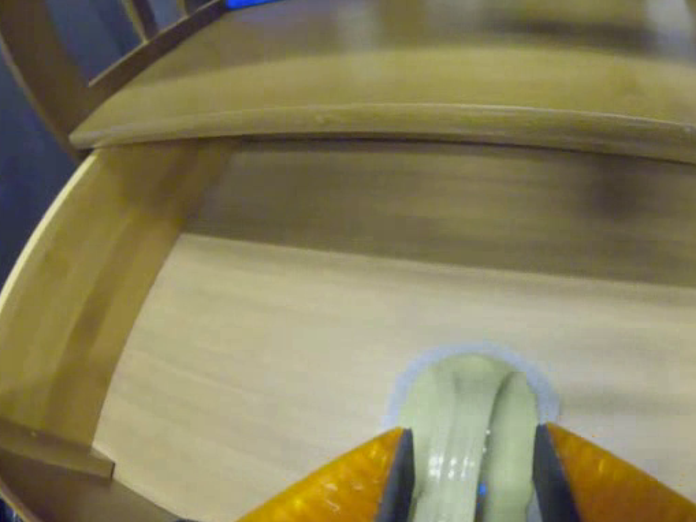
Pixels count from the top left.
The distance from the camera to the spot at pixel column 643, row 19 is 0.162 m.
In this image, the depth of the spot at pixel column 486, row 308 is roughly 0.226 m.
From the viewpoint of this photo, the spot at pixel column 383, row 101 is 0.155 m away.
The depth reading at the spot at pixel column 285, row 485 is 0.202 m.
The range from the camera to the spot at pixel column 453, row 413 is 0.141 m.
